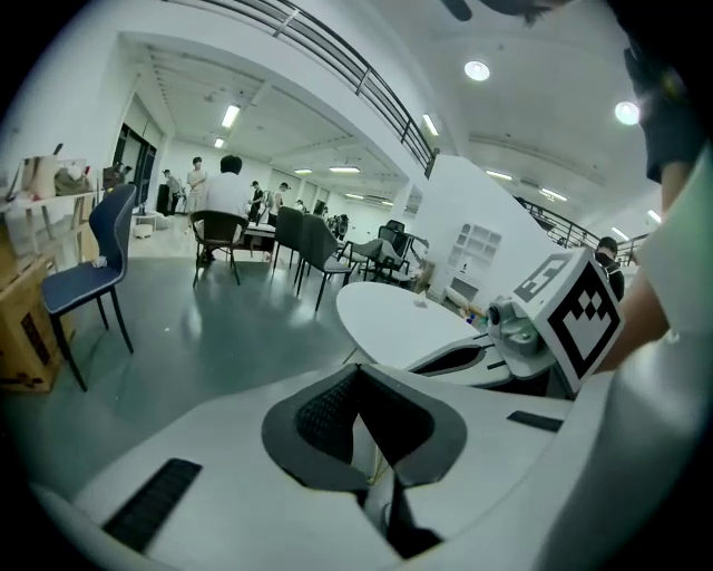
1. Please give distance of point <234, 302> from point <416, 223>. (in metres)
Approximately 4.566 m.
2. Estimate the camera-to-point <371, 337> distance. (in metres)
Approximately 0.309 m.
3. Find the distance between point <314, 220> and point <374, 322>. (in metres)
Approximately 1.163 m.
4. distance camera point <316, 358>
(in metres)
Approximately 1.031 m.
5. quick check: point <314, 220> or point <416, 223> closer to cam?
Point <314, 220>.
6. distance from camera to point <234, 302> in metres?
Approximately 1.220 m.
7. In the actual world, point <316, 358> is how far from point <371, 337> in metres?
Approximately 0.874 m.
